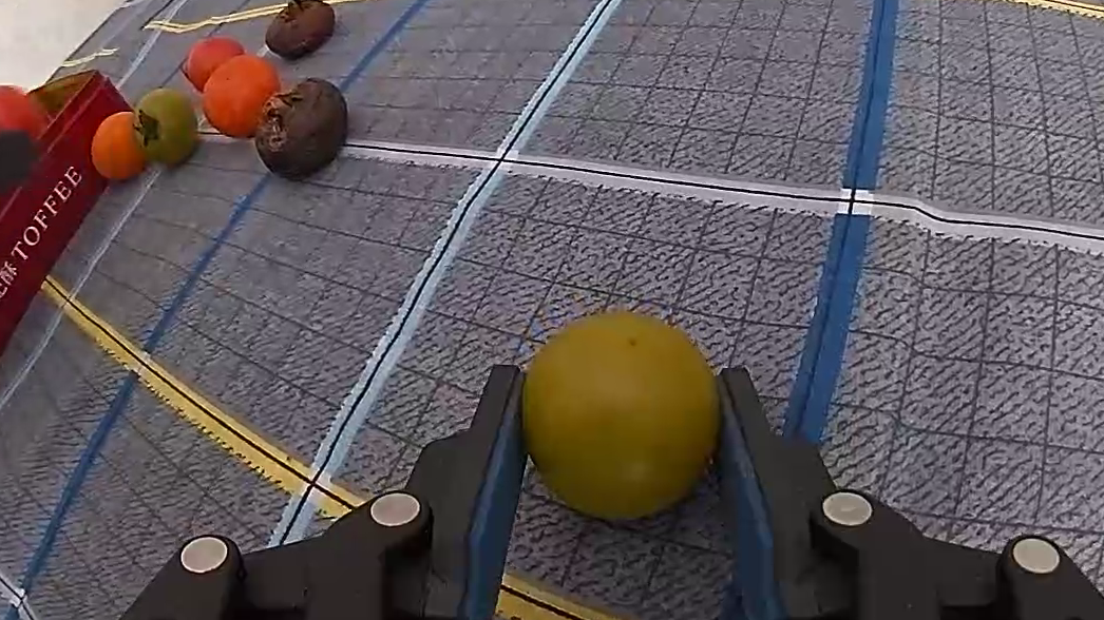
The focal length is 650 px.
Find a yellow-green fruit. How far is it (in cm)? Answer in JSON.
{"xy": [619, 395], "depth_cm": 9.6}
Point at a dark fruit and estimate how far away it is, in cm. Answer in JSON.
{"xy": [302, 129], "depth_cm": 21.4}
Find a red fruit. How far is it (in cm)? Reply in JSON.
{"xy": [208, 53], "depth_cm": 28.8}
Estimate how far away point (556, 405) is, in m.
0.10
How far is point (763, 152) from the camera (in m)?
0.17
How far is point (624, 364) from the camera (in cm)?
9.8
